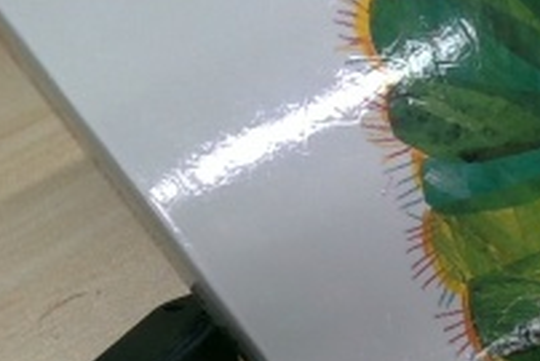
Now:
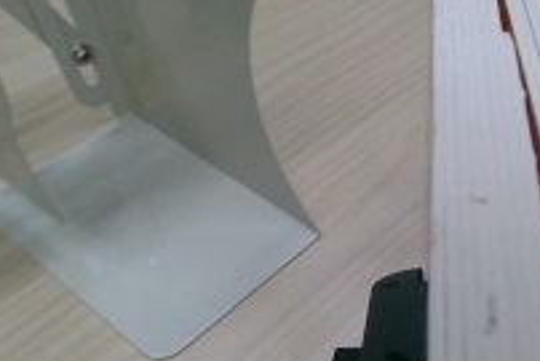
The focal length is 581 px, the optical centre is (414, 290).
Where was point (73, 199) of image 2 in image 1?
out of view
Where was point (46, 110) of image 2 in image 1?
out of view
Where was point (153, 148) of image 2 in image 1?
out of view
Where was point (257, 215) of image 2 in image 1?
out of view
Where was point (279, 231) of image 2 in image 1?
out of view
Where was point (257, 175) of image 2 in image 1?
out of view
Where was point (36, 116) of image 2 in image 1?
out of view
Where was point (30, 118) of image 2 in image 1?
out of view
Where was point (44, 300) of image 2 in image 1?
out of view
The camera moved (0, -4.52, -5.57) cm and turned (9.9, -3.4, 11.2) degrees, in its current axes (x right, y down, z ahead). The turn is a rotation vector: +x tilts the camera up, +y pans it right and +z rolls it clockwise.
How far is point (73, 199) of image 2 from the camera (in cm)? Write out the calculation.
Match in image 1: out of view, so can't triangulate
Estimated depth ≈ 26.1 cm
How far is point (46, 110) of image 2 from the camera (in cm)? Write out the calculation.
Match in image 1: out of view, so can't triangulate
Estimated depth ≈ 30.3 cm
